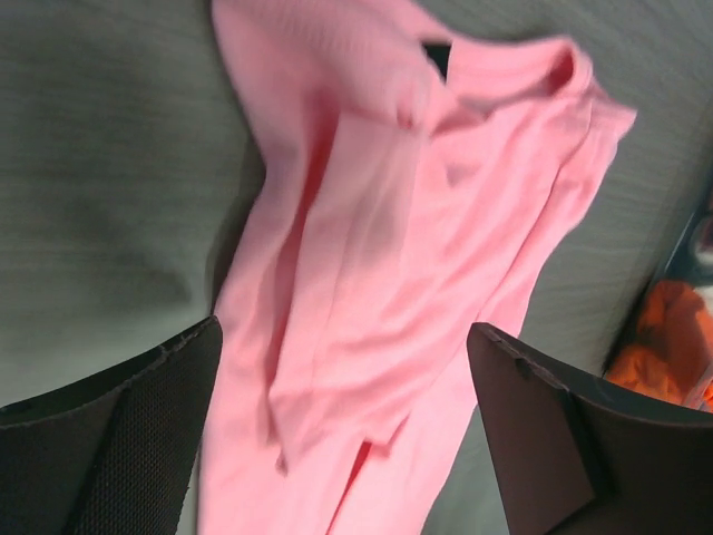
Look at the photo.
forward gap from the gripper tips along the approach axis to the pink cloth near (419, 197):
0.06 m
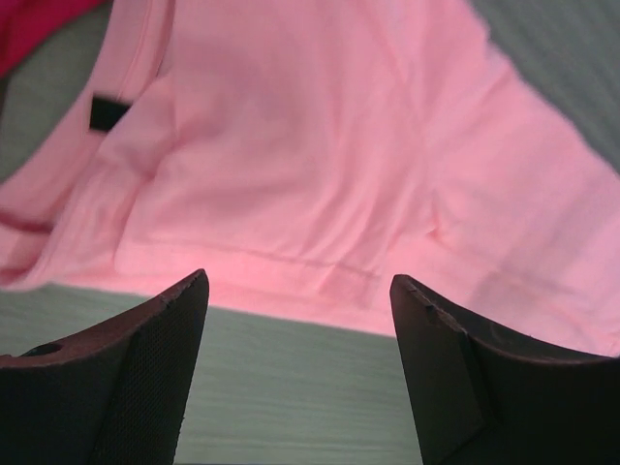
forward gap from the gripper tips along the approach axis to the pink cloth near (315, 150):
0.09 m
